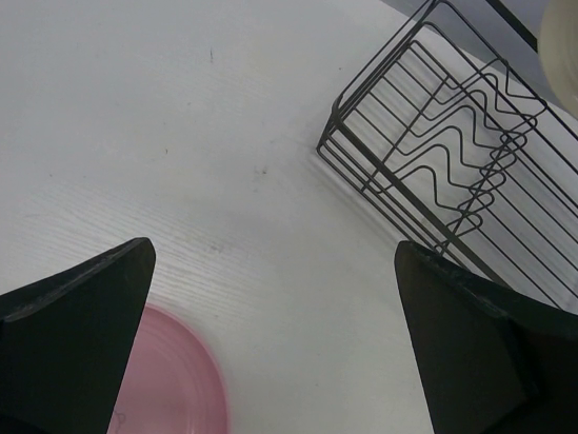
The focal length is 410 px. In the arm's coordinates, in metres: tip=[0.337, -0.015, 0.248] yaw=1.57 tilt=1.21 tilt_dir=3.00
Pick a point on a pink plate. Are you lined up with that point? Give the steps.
Pink plate: at (171, 403)
Going straight down, the gripper lands at: (191, 294)
Gap right in the picture: about -0.010 m
Gap up in the picture: about -0.087 m
Picture right, in the arm's axes = (cos(yaw), sin(yaw)) = (cos(1.57), sin(1.57)) = (0.001, 1.000)
Picture up, in the arm's axes = (-sin(yaw), cos(yaw)) = (-1.000, 0.001)
Move = gap right * picture right + gap up * picture up = -0.010 * (0.001, 1.000) + (-0.087) * (-1.000, 0.001) = (0.087, -0.010) m
Goal = tip + move = (0.337, -0.015) + (0.087, -0.010) = (0.424, -0.025) m
Length of the move = sqrt(0.087^2 + (-0.010)^2) = 0.088 m
Lined up (within 0.02 m)? 0.088 >= 0.02, so no
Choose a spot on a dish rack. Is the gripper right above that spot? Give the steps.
Dish rack: at (479, 172)
Going straight down, the gripper lands at: (191, 294)
Gap right in the picture: about 0.322 m
Gap up in the picture: about 0.149 m
Picture right, in the arm's axes = (cos(yaw), sin(yaw)) = (cos(1.57), sin(1.57)) = (0.001, 1.000)
Picture up, in the arm's axes = (-sin(yaw), cos(yaw)) = (-1.000, 0.001)
Move = gap right * picture right + gap up * picture up = 0.322 * (0.001, 1.000) + 0.149 * (-1.000, 0.001) = (-0.149, 0.322) m
Goal = tip + move = (0.337, -0.015) + (-0.149, 0.322) = (0.188, 0.307) m
Length of the move = sqrt((-0.149)^2 + 0.322^2) = 0.355 m
Lined up (within 0.02 m)? 0.355 >= 0.02, so no
